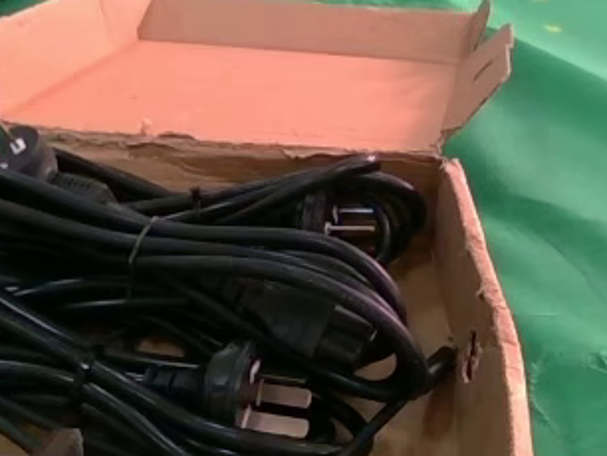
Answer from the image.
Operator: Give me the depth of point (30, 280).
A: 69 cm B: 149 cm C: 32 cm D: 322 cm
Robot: C
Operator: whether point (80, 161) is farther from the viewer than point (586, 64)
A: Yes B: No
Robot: B
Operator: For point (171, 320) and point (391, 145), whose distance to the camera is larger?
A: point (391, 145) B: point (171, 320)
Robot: A
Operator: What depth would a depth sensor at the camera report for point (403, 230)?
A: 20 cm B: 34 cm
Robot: B
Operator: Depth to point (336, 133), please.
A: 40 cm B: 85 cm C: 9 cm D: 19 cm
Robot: A
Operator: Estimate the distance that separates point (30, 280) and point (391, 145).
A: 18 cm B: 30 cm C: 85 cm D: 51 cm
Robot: A
